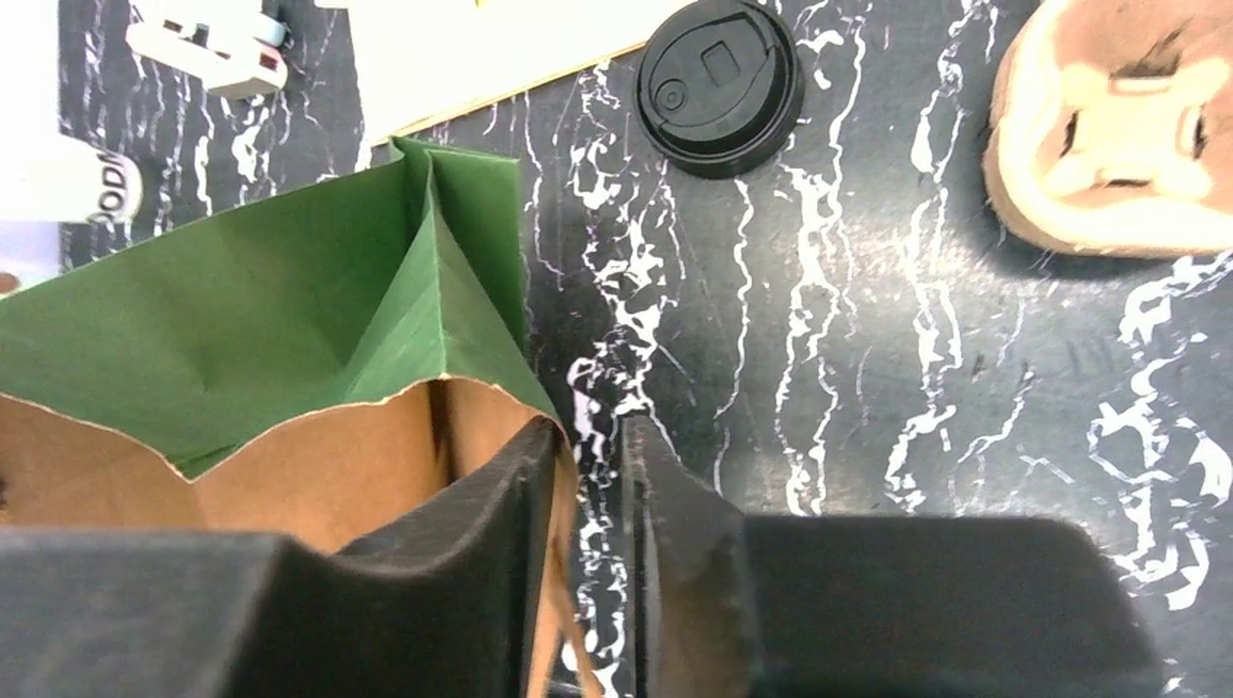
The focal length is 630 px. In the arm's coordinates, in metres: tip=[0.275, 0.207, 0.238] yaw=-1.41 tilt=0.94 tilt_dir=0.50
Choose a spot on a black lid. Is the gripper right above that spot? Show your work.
Black lid: at (721, 80)
Where the gripper would land: (765, 383)
Error right in the picture ≈ -0.012 m
Error up in the picture ≈ 0.156 m
Picture right, in the arm's axes = (cos(yaw), sin(yaw)) = (cos(-1.41), sin(-1.41)) = (0.160, -0.987)
Picture up, in the arm's axes = (-sin(yaw), cos(yaw)) = (0.987, 0.160)
Move = error right × picture right + error up × picture up = -0.012 × (0.160, -0.987) + 0.156 × (0.987, 0.160) = (0.152, 0.037) m
New position = tip + move = (0.275, 0.207) + (0.152, 0.037) = (0.427, 0.244) m
Length of the move = √(0.152² + 0.037²) = 0.156 m
Lined up (within 0.02 m)? 0.156 ≥ 0.02, so no
